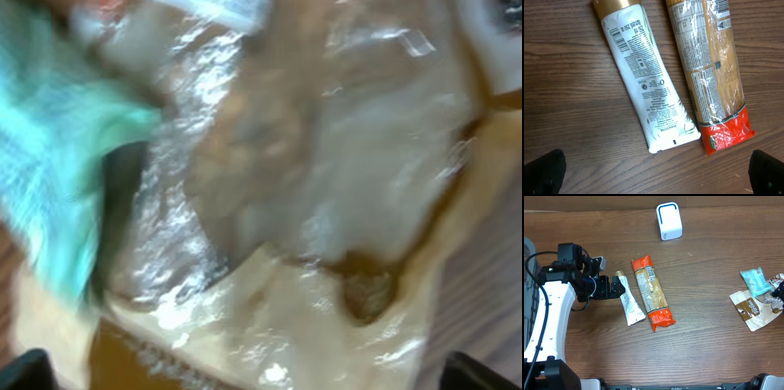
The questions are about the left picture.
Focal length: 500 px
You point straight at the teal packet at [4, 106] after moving 8 cm left and 3 cm up.
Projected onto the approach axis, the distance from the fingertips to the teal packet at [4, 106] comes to 9 cm.
